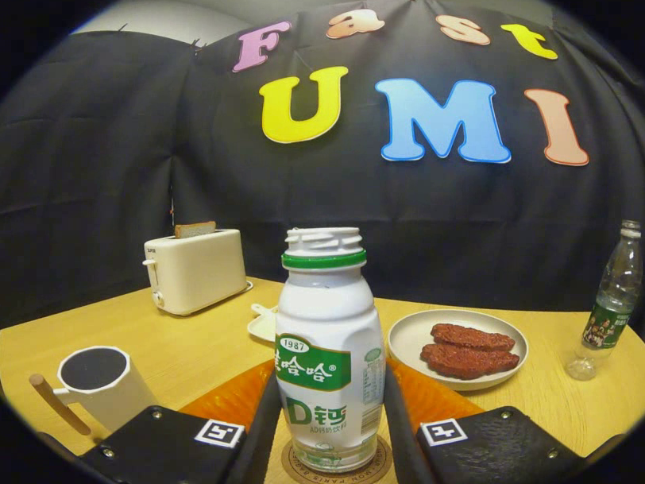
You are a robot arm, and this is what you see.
[INFO] distant one of the surface at (478, 245), the pale wood table located at (186, 353): surface at (478, 245)
[INFO] the surface at (504, 404) depth estimate (meters): 0.172
[INFO] relative depth the surface at (275, 183) wrt the surface at (229, 331) (meters): 0.332
[INFO] the surface at (237, 325) depth (meters): 0.396
[INFO] the surface at (270, 182) distance from lens (meters): 0.713
